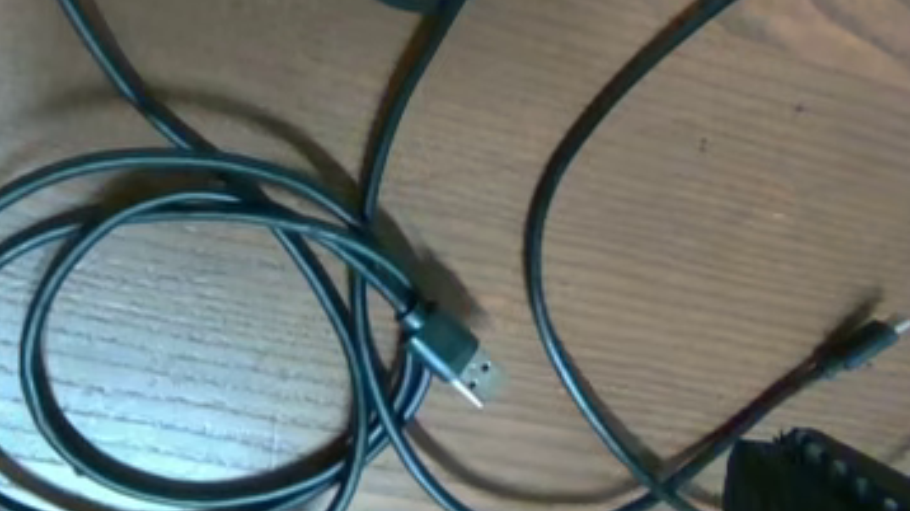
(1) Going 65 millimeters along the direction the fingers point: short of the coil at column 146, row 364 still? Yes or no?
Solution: Yes.
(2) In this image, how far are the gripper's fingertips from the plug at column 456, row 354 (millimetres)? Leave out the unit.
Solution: 140
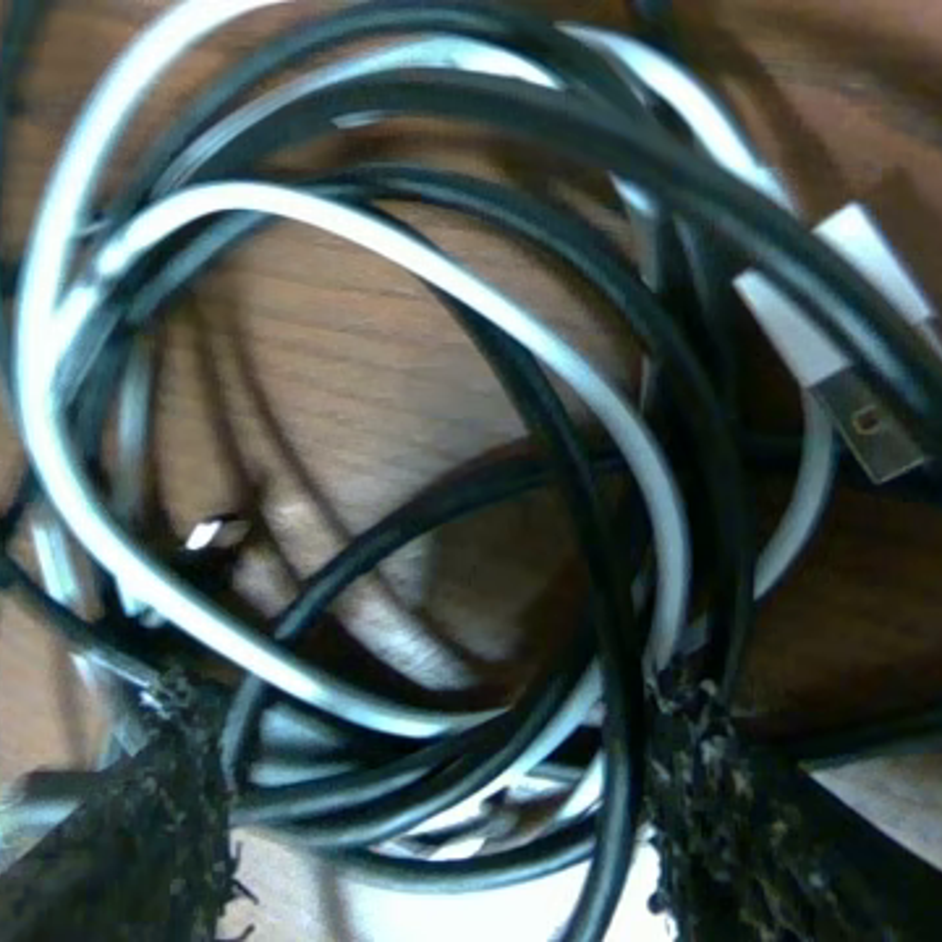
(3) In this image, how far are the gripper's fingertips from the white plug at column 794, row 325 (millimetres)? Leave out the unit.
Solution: 64
